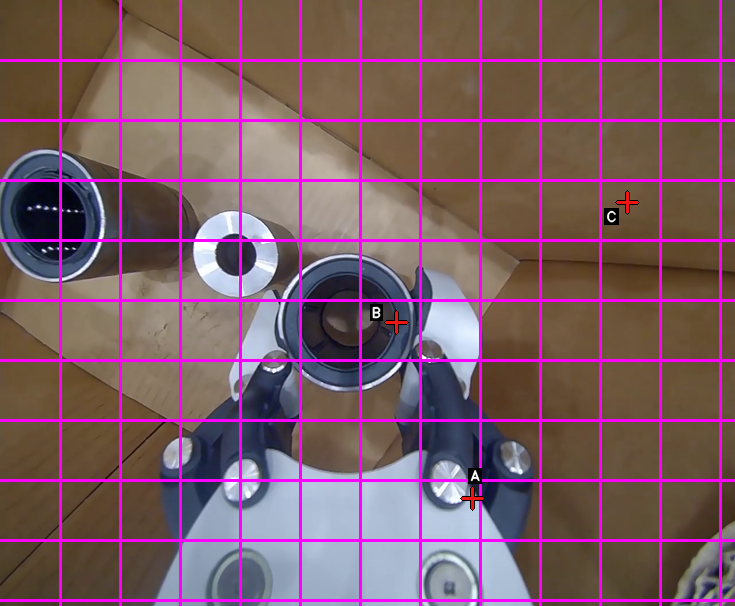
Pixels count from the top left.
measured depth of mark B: 3.7 inches
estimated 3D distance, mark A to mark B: 2.1 inches
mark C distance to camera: 2.8 inches
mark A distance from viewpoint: 2.1 inches
